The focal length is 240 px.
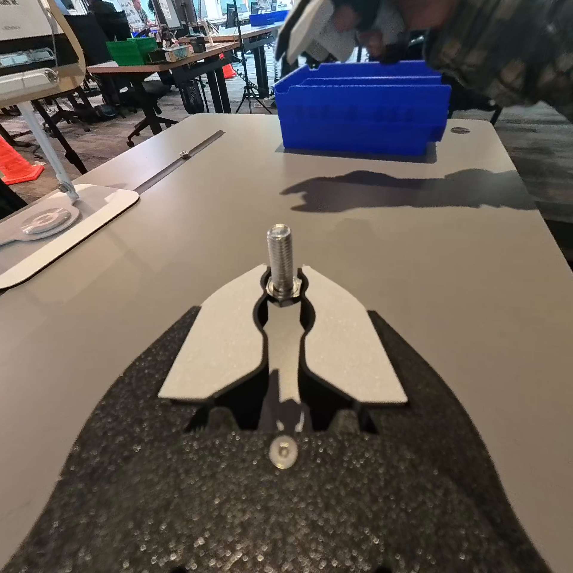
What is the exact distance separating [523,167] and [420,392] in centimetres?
268.0

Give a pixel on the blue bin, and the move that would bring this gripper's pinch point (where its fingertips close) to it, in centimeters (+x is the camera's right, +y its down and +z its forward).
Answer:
(361, 114), offset (12.7, -28.0, 26.2)

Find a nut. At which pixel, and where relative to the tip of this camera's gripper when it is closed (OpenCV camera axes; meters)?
(184,152), offset (-0.213, -0.270, 0.359)

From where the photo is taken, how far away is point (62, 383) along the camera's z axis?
201 mm

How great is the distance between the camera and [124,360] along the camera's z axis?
0.211m

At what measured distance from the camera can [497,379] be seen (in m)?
0.180

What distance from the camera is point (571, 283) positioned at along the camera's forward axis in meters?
0.231

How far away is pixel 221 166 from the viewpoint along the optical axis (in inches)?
18.20

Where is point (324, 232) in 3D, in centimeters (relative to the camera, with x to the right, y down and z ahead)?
(4.9, -6.9, 30.9)

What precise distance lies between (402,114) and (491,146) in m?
0.199

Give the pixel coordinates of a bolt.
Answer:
(279, 257)

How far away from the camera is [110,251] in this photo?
1.022 feet

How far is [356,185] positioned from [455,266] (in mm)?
199

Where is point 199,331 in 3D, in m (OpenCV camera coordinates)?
(-0.030, 0.016, 0.083)

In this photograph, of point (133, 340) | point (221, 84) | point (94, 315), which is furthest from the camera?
point (221, 84)

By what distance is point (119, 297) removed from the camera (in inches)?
10.19

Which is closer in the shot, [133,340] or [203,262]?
[133,340]

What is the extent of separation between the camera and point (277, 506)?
0.042 metres

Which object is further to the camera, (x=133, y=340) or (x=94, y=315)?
(x=94, y=315)

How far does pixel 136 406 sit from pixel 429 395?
7.7 centimetres
